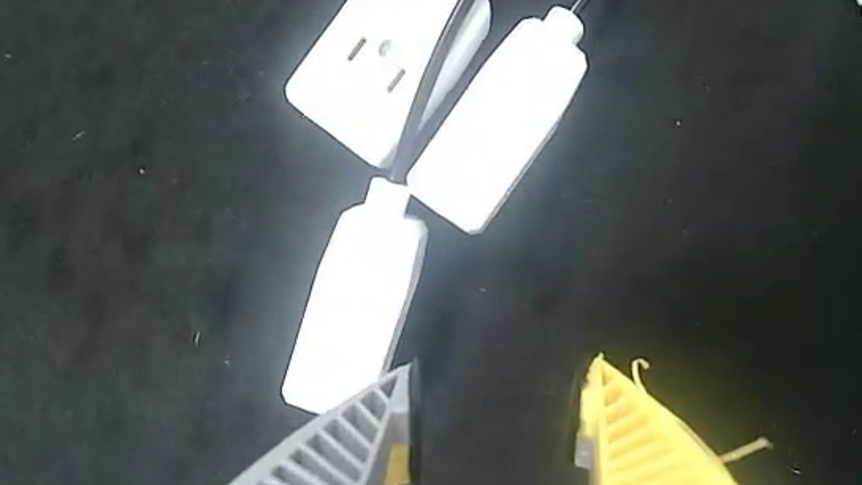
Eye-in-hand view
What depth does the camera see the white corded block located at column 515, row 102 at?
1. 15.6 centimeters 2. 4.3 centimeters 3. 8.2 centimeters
1
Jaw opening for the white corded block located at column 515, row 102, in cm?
2.1 centimeters.
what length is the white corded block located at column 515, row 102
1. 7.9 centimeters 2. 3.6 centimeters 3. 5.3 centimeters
3
